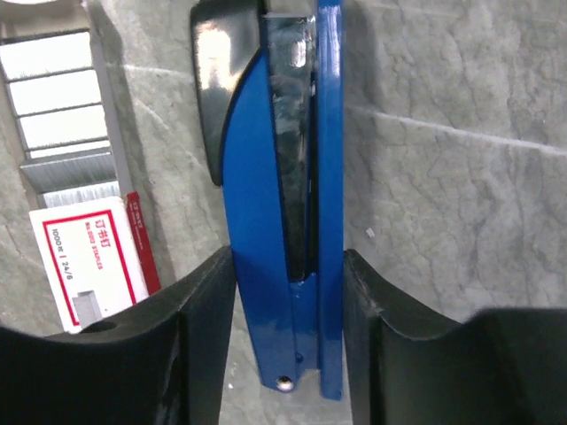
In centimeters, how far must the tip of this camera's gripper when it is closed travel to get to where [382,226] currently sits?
4.4

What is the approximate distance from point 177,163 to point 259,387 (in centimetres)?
10.8

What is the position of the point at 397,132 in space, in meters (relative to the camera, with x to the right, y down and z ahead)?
(0.047, -0.033, 0.154)

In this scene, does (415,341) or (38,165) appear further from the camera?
(38,165)

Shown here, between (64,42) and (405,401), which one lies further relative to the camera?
(64,42)

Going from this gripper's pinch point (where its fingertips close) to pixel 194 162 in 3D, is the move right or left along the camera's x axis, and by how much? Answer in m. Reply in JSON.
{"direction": "left", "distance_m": 0.039}

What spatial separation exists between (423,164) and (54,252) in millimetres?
149

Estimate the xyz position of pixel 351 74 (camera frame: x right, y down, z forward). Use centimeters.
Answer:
(2.7, -5.5, 15.1)

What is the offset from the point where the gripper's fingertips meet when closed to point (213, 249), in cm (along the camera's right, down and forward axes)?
(-3.2, -0.2, 1.7)

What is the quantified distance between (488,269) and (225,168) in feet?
0.40

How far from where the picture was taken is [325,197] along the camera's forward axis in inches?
4.97

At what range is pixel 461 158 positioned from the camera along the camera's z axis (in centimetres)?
15.6

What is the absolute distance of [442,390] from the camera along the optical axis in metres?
0.05

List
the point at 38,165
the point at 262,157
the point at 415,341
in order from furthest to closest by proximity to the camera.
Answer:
the point at 38,165 > the point at 262,157 > the point at 415,341

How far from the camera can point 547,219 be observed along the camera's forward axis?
0.525ft

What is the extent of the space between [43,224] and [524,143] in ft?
0.63

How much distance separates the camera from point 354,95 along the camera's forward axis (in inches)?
5.98

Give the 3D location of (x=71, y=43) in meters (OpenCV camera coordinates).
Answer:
(-0.078, -0.062, 0.144)

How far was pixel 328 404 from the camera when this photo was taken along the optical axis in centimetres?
18.0

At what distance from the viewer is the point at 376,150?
0.16m

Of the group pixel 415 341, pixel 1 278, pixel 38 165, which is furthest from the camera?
pixel 1 278

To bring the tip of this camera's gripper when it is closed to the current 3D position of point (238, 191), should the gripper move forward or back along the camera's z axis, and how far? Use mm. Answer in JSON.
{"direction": "back", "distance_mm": 19}

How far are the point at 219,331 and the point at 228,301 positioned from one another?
0.045ft

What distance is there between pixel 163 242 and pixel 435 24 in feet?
0.46

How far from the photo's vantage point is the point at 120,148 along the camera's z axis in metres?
0.15

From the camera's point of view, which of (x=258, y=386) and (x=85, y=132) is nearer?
(x=85, y=132)

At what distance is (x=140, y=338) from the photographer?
6.5cm
